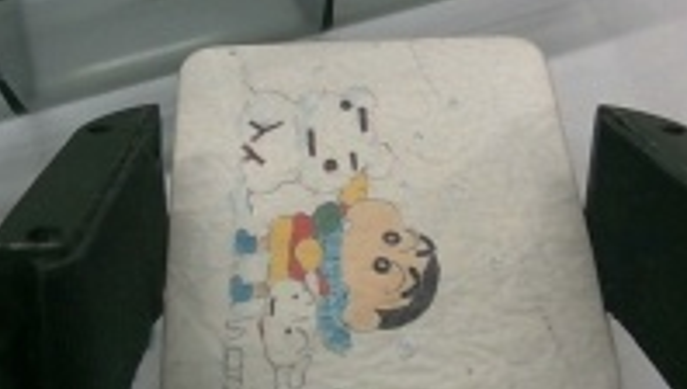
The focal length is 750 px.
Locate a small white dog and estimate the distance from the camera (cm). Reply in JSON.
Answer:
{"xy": [286, 321], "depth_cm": 8.6}

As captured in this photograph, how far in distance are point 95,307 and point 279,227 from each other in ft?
0.091

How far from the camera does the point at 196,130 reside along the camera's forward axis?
96 mm

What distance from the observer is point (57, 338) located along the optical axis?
64mm

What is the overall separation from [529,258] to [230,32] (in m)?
0.074

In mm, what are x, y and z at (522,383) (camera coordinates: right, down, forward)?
(20, 20, 86)

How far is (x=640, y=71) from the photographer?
0.158 meters

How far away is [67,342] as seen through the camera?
2.56 inches

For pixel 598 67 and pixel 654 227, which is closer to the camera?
pixel 654 227

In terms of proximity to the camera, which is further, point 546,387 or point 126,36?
point 126,36

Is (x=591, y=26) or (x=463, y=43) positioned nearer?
(x=463, y=43)

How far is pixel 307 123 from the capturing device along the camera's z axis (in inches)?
3.78

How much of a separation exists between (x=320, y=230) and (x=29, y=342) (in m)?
0.036

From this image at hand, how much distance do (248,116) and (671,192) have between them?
0.165 ft

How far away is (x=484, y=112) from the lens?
0.097 metres

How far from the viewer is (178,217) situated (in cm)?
9.2

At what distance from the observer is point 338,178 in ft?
0.305

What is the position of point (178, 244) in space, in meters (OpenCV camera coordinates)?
(-0.020, 0.006, 0.090)
